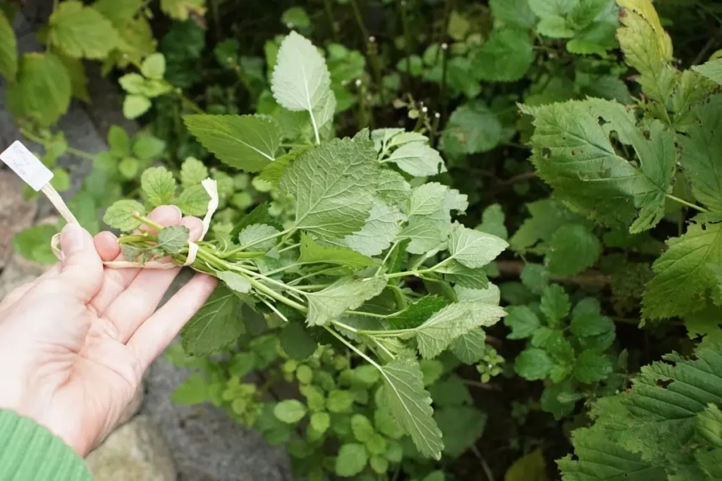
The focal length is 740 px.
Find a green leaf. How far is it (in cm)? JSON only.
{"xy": [601, 163], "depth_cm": 60.7}
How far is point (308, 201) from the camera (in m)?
0.545
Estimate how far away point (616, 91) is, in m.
0.724
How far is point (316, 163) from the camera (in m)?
0.524
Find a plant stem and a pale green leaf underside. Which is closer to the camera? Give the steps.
Plant stem: at (686, 203), depth ≈ 59.0 cm
Pale green leaf underside: at (412, 404), depth ≈ 51.6 cm
Depths: 51.6 < 59.0
Closer: pale green leaf underside
